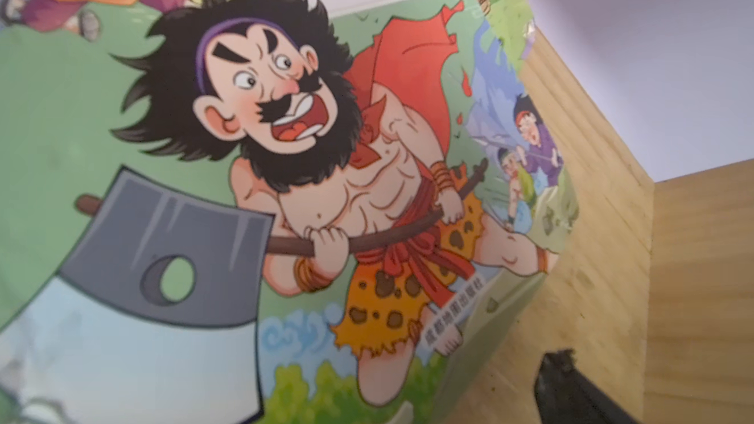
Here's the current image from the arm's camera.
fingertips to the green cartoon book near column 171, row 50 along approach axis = 2.2 centimetres
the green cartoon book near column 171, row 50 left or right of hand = left
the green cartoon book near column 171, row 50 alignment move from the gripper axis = 3.9 centimetres to the left, 7.0 centimetres up
